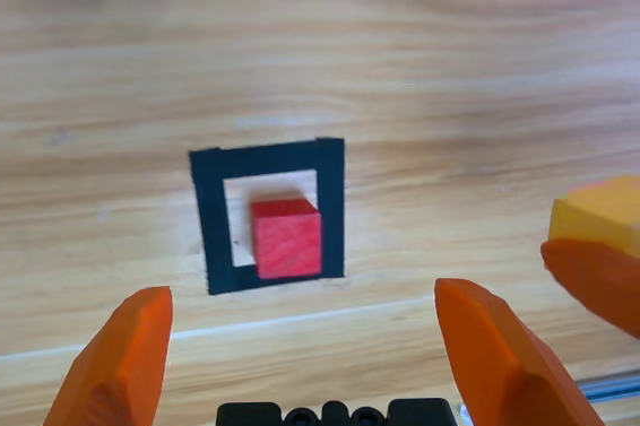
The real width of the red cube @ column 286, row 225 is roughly 1.6 inches.
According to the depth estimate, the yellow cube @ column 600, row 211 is 7.6 inches from the camera.
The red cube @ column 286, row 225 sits 10.6 inches from the camera.
